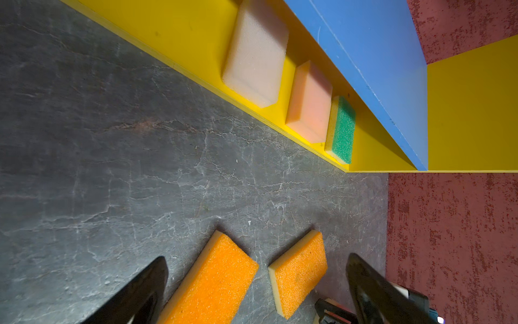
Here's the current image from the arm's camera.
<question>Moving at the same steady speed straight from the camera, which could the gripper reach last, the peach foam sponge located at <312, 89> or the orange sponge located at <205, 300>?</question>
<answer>The peach foam sponge.</answer>
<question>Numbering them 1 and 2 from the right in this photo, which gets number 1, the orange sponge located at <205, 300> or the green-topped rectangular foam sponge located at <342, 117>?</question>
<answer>The green-topped rectangular foam sponge.</answer>
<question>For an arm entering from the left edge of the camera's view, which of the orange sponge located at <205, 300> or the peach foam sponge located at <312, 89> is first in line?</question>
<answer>The orange sponge.</answer>
